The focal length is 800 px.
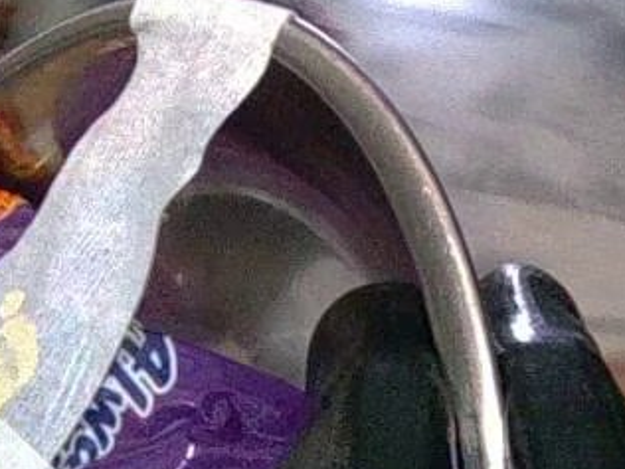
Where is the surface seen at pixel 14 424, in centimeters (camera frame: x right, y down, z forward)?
(-3.9, 2.5, 11.0)

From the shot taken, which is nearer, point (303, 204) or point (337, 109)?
point (337, 109)

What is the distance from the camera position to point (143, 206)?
0.372ft

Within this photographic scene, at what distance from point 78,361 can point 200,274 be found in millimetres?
39

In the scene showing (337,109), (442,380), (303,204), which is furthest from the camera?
(303,204)

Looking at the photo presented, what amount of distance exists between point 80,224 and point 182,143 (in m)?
0.019

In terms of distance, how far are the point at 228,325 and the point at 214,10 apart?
0.176 feet

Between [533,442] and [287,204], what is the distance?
77 millimetres

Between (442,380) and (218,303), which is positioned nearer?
(442,380)

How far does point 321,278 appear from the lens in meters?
0.134

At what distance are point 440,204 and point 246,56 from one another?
0.134 feet

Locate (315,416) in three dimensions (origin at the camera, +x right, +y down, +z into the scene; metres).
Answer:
(0.000, 0.017, 0.074)

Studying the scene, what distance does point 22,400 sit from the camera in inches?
4.38

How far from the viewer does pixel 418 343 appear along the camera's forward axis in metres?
0.076

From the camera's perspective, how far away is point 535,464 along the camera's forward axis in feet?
0.207

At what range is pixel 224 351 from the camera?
0.461 ft

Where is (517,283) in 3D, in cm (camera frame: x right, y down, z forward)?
(2.2, 0.5, 8.5)

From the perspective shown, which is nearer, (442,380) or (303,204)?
(442,380)

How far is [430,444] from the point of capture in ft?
0.209

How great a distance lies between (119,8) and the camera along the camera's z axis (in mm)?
131

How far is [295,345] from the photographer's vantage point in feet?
0.445

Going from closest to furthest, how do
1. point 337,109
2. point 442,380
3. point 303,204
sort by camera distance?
point 442,380, point 337,109, point 303,204
